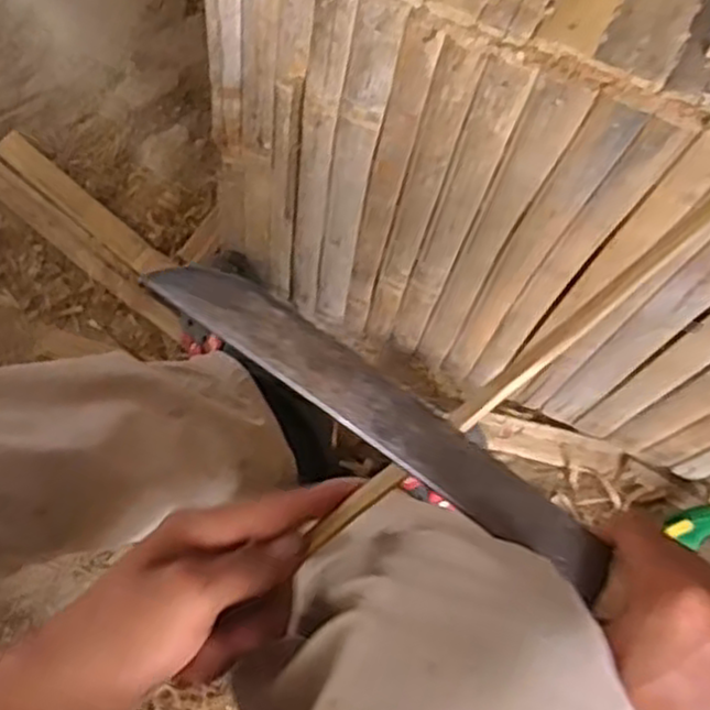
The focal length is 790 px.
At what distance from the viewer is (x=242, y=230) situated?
752 millimetres

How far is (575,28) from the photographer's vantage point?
0.462m

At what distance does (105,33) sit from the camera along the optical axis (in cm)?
94.2

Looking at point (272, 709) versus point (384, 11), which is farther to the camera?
point (384, 11)

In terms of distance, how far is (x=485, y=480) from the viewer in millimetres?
349

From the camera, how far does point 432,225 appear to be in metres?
0.630

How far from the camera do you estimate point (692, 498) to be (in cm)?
82.0

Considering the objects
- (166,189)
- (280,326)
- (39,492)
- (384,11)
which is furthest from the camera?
(166,189)

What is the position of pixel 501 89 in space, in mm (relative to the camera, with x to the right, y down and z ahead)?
(82, -155, 483)

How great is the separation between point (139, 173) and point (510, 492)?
671 mm

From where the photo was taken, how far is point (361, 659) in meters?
0.289

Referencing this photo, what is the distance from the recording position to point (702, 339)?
61.8cm

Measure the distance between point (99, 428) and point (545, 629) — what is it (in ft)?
1.384

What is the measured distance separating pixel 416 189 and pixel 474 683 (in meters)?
0.406

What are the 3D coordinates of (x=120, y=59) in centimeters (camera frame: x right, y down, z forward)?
(-28.8, -36.1, 93.9)

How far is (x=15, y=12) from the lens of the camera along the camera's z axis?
0.944m

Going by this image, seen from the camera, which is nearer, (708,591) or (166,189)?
(708,591)

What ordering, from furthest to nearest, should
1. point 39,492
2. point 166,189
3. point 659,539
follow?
point 166,189 → point 39,492 → point 659,539

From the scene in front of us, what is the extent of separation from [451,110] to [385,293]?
0.846ft

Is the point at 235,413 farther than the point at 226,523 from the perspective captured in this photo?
Yes

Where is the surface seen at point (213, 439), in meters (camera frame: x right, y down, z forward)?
(-0.121, 0.071, 0.653)

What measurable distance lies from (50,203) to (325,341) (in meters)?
0.660

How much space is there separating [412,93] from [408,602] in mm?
343
